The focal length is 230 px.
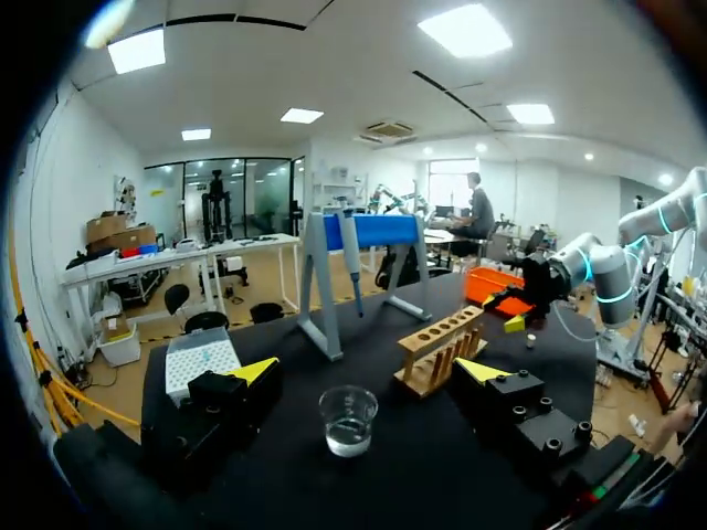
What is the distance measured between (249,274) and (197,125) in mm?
2926

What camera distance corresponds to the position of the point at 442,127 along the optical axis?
3.46 m

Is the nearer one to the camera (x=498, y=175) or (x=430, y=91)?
(x=430, y=91)

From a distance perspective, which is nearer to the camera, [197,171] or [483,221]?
[483,221]

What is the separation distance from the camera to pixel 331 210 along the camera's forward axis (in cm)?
467.0

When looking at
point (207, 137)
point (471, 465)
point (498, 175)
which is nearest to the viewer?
point (471, 465)

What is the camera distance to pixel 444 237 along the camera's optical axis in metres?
2.42

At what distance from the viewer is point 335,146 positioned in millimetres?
4574

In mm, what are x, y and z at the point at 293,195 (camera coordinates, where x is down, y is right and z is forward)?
(-2095, -1864, 5642)

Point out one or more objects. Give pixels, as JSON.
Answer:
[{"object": "beaker", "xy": [349, 420]}]

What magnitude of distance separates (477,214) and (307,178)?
370.3cm

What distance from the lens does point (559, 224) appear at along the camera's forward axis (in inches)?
137.73

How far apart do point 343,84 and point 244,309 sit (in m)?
2.92

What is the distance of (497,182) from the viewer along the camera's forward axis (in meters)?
4.42

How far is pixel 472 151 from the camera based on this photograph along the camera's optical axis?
4.29 m

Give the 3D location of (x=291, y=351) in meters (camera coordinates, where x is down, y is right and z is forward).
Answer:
(0.154, -0.152, 0.449)

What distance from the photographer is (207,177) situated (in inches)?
167.32

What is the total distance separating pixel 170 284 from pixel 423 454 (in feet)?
12.61
